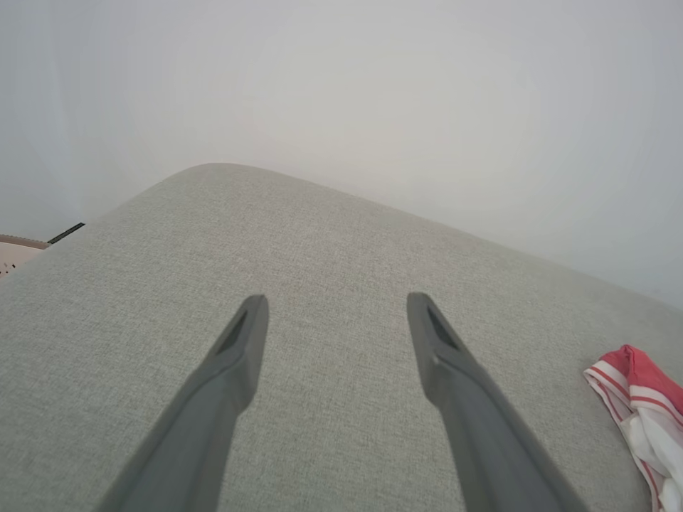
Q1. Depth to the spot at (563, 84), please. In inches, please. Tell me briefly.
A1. In this image, the depth of the spot at (563, 84) is roughly 20.5 inches.

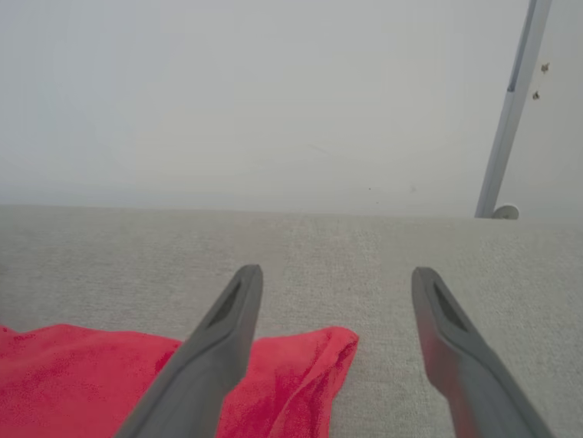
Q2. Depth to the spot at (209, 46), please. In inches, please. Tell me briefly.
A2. In this image, the depth of the spot at (209, 46) is roughly 18.6 inches.

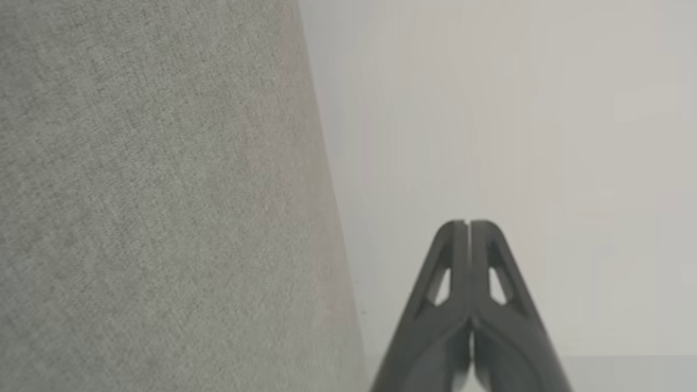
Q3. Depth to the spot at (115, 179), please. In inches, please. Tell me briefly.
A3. In this image, the depth of the spot at (115, 179) is roughly 8.3 inches.

